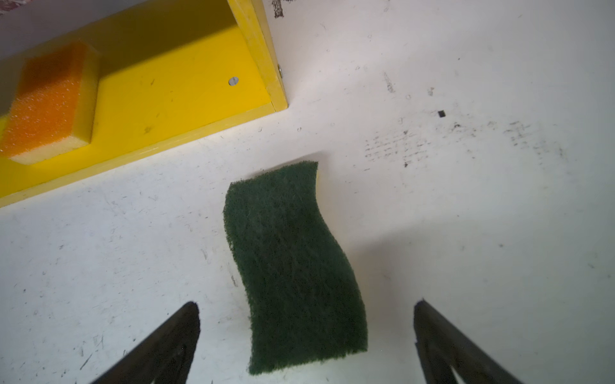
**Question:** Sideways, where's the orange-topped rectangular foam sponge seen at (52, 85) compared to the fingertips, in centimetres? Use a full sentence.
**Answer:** The left-right offset of the orange-topped rectangular foam sponge seen at (52, 85) with respect to the end effector is 24.2 cm to the left.

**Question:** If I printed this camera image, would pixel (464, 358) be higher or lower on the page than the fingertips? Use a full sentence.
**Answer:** In the camera image, pixel (464, 358) appears lower than the fingertips.

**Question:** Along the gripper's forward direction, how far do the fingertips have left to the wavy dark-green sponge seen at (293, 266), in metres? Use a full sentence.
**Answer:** Depth-wise, along the approach, the wavy dark-green sponge seen at (293, 266) lies in front of the fingers by 0.035 m.

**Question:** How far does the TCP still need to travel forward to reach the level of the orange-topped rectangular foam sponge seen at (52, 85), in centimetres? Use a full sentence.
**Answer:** The axial distance from the jaws to the orange-topped rectangular foam sponge seen at (52, 85) is 16.8 cm.

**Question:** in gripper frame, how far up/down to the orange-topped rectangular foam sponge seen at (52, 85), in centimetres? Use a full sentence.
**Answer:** For the arm to point straight at the orange-topped rectangular foam sponge seen at (52, 85), its up/down shift in gripper coordinates is 7.6 cm up.

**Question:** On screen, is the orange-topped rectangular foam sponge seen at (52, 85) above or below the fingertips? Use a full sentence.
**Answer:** The orange-topped rectangular foam sponge seen at (52, 85) appears above the fingertips in the shot.

